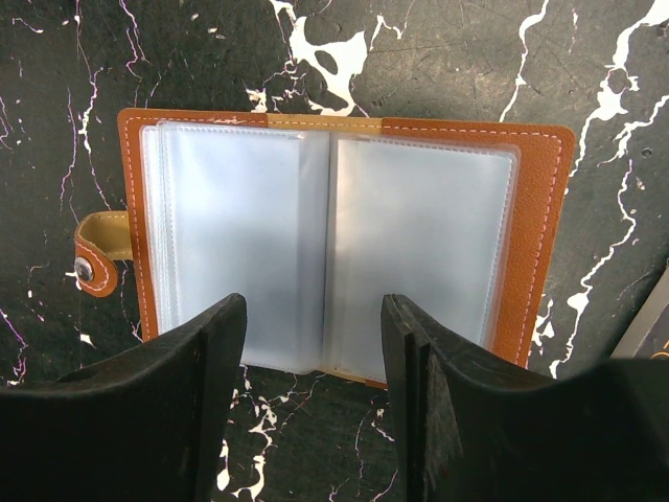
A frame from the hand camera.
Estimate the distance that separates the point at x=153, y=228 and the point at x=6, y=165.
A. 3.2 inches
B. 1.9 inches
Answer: A.
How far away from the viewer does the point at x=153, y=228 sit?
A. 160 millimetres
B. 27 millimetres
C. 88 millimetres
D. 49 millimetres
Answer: A.
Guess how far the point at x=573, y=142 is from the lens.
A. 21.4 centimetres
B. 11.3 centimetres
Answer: B.
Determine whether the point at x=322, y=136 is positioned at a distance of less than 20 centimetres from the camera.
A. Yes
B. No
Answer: A.
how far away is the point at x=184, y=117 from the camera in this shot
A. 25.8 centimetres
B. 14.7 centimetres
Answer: B.
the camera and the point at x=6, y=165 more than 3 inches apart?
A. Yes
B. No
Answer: A.
